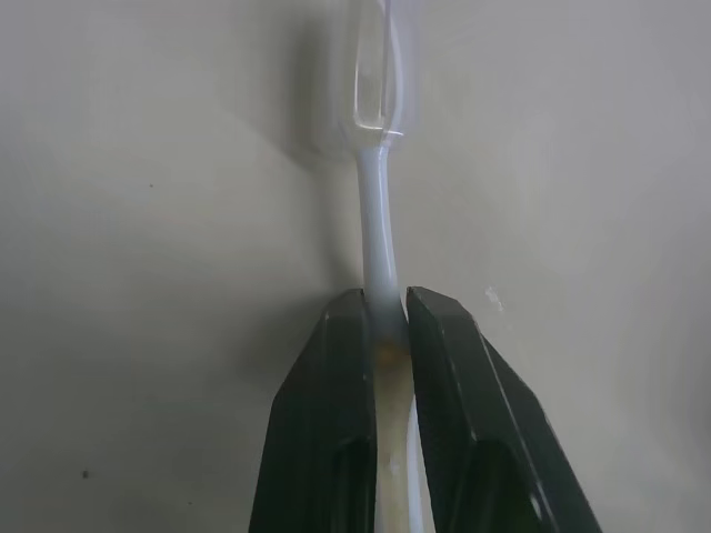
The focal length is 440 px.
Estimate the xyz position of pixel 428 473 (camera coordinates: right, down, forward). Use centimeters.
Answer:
(1.2, 3.5, 7.4)

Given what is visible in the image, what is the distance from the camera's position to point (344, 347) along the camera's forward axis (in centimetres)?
6.9

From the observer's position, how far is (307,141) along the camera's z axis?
9.7cm

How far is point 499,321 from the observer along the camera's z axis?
11.4cm

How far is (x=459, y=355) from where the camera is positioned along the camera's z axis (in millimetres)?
68

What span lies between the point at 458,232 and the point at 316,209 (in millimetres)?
35

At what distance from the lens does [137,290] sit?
86 mm

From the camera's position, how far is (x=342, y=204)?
99 mm

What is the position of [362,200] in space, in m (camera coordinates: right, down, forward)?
(0.001, -0.015, 0.096)

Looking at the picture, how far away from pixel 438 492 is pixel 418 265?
0.167 ft

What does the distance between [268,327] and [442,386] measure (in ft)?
0.139

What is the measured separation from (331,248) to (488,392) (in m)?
0.049

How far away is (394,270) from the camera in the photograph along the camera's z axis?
3.82 inches

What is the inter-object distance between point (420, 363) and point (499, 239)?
0.157 ft

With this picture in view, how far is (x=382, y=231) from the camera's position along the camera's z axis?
0.314 ft

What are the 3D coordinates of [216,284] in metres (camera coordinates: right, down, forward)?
(-0.029, 0.003, 0.091)

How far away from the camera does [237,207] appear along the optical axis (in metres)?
0.092
